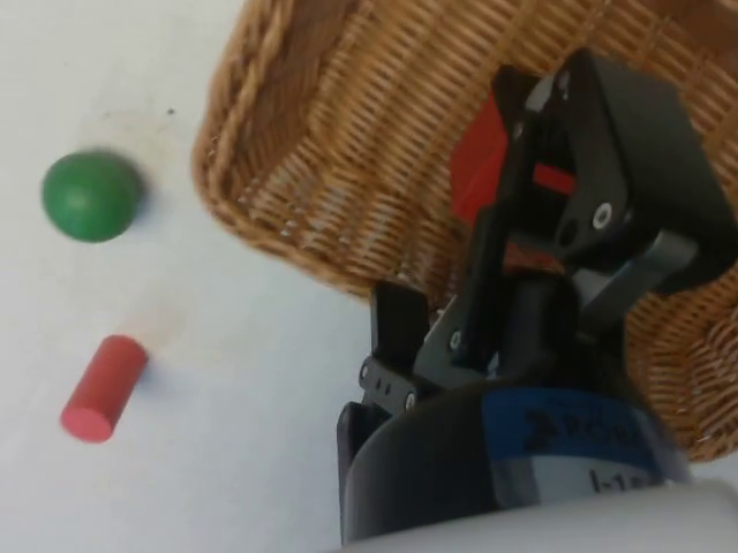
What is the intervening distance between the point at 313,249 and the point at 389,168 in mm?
54

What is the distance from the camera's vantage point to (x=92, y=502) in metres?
0.521

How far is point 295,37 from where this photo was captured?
261 mm

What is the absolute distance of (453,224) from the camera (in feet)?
1.118

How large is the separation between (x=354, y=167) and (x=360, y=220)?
25 millimetres

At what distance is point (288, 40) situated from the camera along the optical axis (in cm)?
25.7

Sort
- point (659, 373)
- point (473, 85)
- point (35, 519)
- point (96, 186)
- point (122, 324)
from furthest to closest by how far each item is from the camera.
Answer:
1. point (35, 519)
2. point (122, 324)
3. point (659, 373)
4. point (96, 186)
5. point (473, 85)

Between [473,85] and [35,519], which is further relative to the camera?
[35,519]

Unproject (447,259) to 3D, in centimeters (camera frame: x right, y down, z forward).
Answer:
(3.7, -1.4, 33.8)

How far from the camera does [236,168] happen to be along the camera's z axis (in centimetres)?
28.9

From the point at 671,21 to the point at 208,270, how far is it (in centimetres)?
25.4

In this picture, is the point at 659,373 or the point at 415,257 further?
the point at 659,373

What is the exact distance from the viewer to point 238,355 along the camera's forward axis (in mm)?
424

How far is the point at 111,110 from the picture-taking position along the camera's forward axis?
1.101 ft

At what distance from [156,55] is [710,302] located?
0.971 feet

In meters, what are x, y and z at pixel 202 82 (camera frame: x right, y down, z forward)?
(-0.078, -0.095, 0.324)

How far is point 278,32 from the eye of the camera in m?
0.246

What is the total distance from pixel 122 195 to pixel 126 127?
0.034m

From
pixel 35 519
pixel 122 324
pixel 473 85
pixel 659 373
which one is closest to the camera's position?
pixel 473 85

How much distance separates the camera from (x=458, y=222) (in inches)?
13.42

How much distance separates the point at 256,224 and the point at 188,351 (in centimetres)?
15.4

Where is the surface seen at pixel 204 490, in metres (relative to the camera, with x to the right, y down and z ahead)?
(-0.119, 0.144, 0.503)

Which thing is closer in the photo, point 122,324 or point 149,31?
point 149,31
